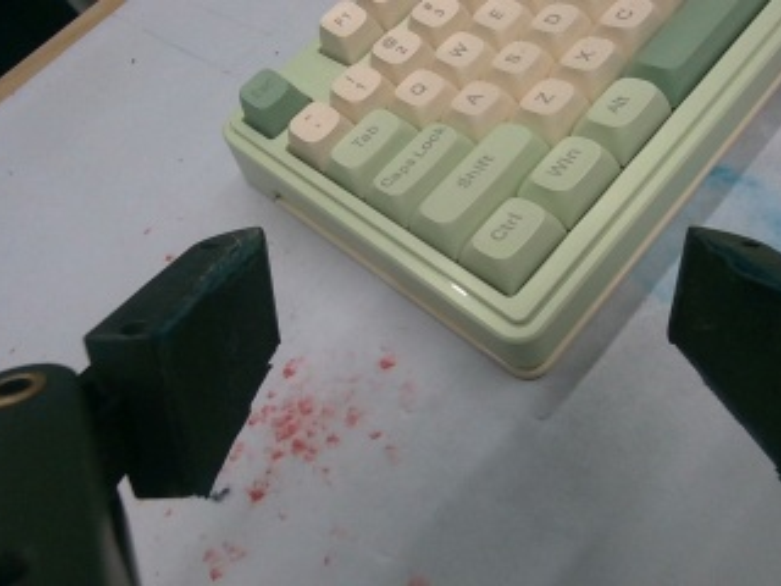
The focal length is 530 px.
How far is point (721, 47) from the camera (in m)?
0.148
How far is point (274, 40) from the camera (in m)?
0.266
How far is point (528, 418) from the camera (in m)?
0.135
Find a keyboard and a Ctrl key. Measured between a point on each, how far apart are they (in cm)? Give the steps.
Keyboard: at (486, 137), depth ≈ 14.7 cm
Ctrl key: at (508, 247), depth ≈ 12.7 cm
Offset across the image ≈ 3.2 cm
Depth offset = 14.7 - 12.7 = 2.0 cm
Straight-line distance = √(offset across the image² + depth offset²) = √(3.2² + 2.0²) = 3.8 cm
